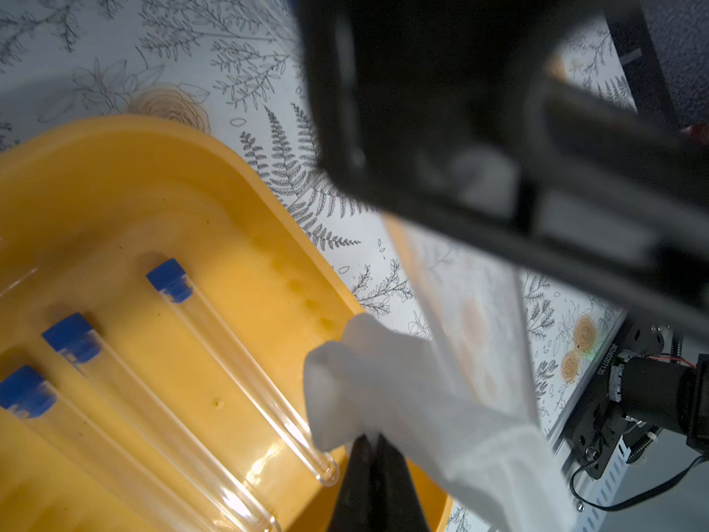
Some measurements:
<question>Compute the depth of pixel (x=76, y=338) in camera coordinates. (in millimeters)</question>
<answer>152 millimetres</answer>
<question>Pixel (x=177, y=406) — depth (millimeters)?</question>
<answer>178 millimetres</answer>
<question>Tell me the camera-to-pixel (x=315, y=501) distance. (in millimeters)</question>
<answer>208 millimetres</answer>
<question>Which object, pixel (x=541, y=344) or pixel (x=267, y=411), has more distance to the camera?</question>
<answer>Pixel (x=541, y=344)</answer>
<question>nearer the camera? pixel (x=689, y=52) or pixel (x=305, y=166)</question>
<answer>Pixel (x=305, y=166)</answer>
